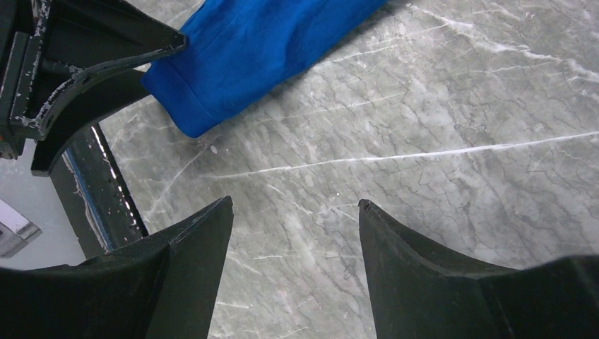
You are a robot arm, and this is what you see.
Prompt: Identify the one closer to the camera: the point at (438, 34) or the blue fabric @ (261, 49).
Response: point at (438, 34)

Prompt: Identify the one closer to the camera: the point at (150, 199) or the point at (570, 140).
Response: point at (570, 140)

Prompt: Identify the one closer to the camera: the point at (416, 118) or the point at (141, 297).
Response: point at (141, 297)

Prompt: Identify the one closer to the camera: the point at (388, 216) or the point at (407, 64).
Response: point at (388, 216)

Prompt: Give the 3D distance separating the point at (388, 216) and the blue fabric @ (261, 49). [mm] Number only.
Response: 165

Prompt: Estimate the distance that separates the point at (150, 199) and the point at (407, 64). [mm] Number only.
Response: 285

